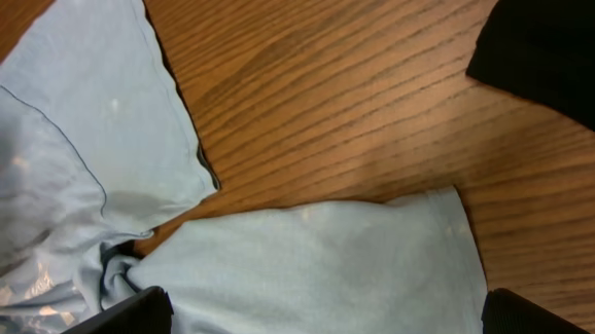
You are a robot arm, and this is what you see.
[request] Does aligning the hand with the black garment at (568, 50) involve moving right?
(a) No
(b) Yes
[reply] (b)
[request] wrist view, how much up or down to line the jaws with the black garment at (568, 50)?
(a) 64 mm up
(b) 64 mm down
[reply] (a)
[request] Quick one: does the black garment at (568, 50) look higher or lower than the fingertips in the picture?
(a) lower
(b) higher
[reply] (b)
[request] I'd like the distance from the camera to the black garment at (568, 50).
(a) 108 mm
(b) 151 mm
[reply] (b)
